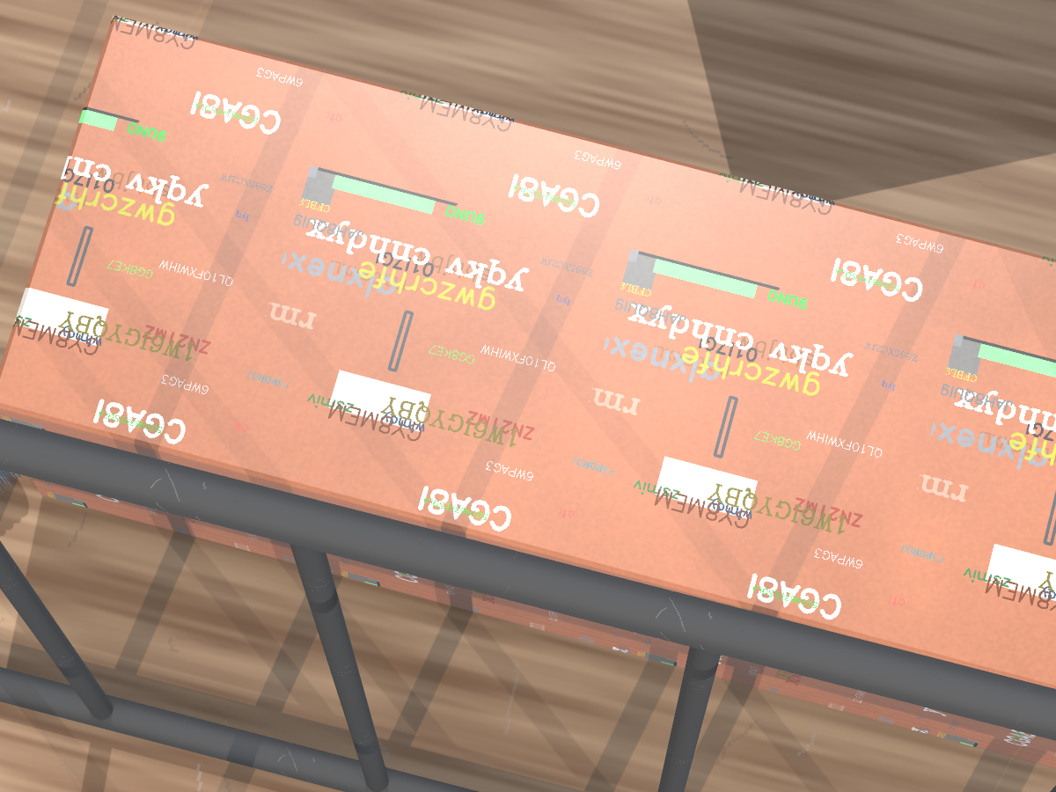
Is the gap between the camera and point (x=465, y=121) smaller than 40 centimetres? Reply YES or NO.
Answer:
NO
Is the gap between the camera and point (x=405, y=167) smaller than 90 centimetres? Reply YES or NO.
Answer:
YES
Is the gap between the camera and point (x=283, y=301) smaller than 32 centimetres? Reply YES or NO.
Answer:
NO
Is the gap between the camera and point (x=409, y=463) smaller than 120 centimetres? Reply YES or NO.
Answer:
YES
Is the gap between the camera and point (x=463, y=293) smaller than 130 centimetres? Reply YES or NO.
Answer:
YES
